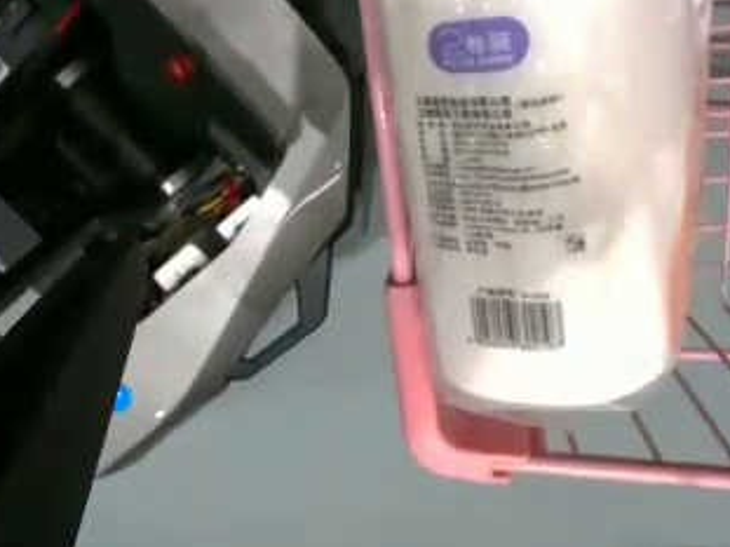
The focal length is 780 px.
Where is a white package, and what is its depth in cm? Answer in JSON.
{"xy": [534, 102], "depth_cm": 18.5}
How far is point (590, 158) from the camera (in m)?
0.192
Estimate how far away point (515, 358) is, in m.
0.222
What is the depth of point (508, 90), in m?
0.185
